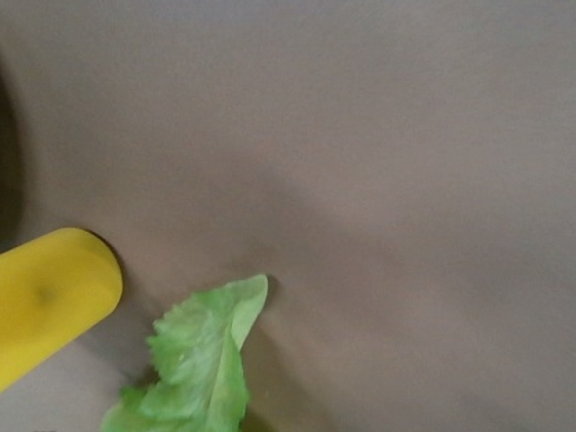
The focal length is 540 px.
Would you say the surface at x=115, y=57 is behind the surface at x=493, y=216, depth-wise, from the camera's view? Yes.
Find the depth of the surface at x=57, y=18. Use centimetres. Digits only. 22.2
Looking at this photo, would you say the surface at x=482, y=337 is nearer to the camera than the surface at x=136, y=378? Yes.
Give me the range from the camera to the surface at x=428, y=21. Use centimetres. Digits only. 18.1
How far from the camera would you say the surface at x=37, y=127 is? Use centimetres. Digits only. 24.1
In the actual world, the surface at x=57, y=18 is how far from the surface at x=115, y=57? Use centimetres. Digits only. 3.1
